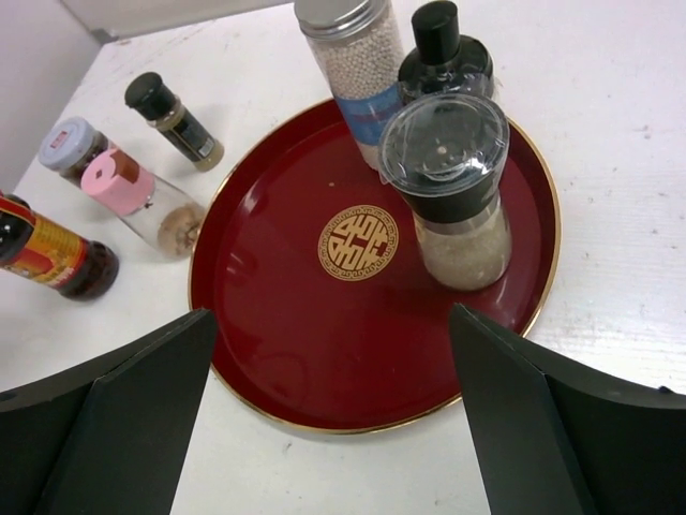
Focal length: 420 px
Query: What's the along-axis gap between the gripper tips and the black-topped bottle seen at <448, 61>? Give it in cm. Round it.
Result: 16cm
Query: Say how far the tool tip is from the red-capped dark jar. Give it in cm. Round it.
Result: 35cm
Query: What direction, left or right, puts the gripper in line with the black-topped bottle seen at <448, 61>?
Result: right
